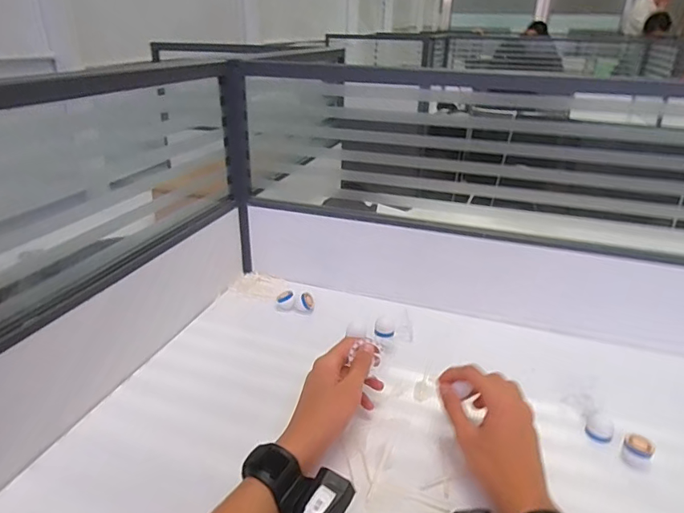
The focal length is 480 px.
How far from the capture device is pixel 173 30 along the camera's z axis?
1596 millimetres

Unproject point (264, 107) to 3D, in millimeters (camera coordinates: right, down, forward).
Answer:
(-129, -249, 794)

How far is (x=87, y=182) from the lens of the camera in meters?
0.541

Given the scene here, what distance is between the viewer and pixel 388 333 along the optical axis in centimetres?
63.3

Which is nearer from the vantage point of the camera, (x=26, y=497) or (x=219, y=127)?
(x=26, y=497)

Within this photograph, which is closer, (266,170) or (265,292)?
(265,292)

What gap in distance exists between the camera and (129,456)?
562mm

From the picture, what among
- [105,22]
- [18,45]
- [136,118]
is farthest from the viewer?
[105,22]

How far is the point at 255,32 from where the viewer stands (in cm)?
191.8

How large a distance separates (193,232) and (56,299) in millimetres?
220

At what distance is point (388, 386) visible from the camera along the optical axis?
23.04 inches

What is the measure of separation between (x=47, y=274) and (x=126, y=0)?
1.191 metres

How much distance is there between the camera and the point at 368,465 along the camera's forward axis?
0.481m

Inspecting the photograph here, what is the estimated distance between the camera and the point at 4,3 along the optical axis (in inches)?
41.53

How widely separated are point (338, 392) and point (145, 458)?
0.898 ft

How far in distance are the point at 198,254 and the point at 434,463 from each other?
0.425 meters

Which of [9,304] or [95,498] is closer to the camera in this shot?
[9,304]

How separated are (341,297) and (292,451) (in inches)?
12.57

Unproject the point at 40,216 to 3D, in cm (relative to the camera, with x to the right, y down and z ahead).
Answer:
(-30.6, -4.1, 48.5)

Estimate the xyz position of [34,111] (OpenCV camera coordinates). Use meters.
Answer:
(-0.282, -0.133, 0.437)

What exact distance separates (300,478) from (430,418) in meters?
0.179

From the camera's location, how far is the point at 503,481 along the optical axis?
1.361 ft

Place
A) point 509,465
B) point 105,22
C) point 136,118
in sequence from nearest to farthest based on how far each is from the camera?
point 509,465
point 136,118
point 105,22
